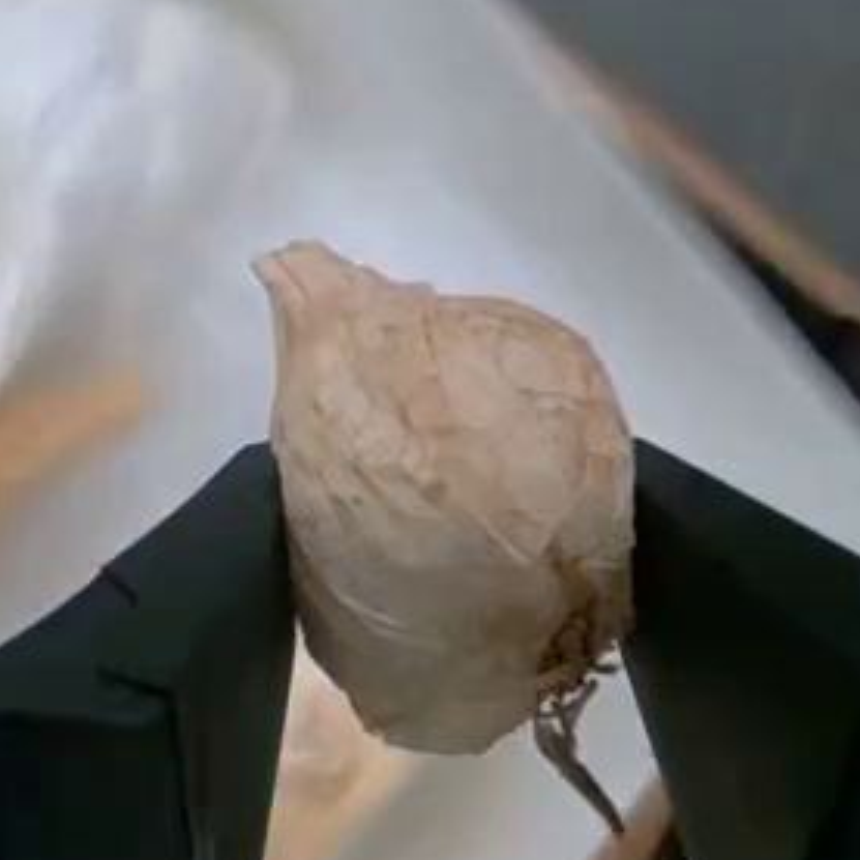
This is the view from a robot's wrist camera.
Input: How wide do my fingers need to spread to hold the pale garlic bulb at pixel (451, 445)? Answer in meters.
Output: ~0.031 meters
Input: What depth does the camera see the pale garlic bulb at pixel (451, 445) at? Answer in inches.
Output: ~3.3 inches
